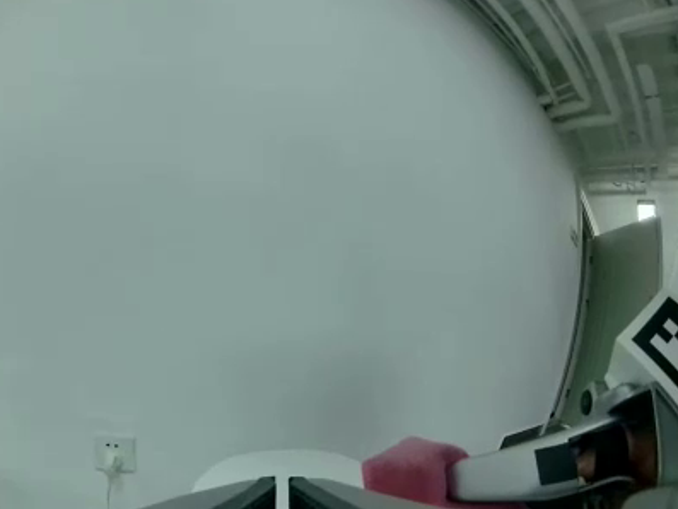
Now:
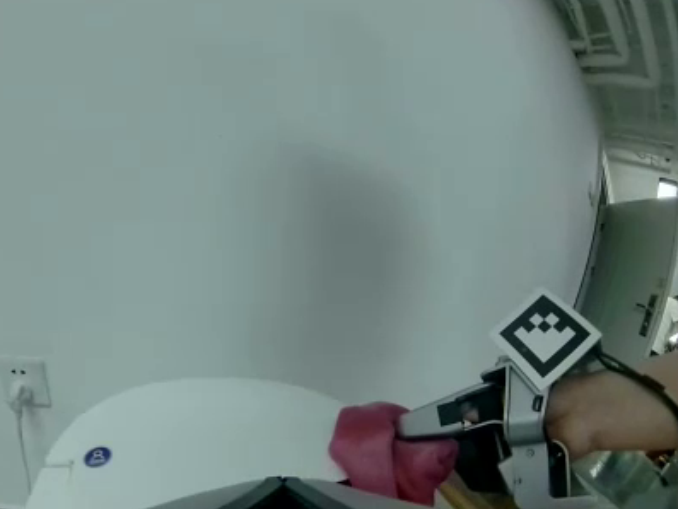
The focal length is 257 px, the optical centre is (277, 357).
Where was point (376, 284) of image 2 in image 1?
[384, 367]
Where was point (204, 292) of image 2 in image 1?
[261, 386]
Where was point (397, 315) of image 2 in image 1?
[402, 388]
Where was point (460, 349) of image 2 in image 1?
[460, 406]
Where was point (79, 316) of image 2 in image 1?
[168, 405]
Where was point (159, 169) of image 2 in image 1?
[230, 301]
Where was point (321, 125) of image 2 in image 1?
[340, 257]
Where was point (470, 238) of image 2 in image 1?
[459, 316]
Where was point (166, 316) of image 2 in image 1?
[233, 404]
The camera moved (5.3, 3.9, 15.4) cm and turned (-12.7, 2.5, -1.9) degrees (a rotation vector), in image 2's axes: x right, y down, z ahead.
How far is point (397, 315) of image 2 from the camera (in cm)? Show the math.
Match in image 1: (402, 388)
Lens distortion: too large to triangulate
Estimated depth ≈ 53.0 cm
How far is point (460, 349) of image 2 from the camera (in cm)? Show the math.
Match in image 1: (460, 406)
Lens distortion: too large to triangulate
Estimated depth ≈ 68.1 cm
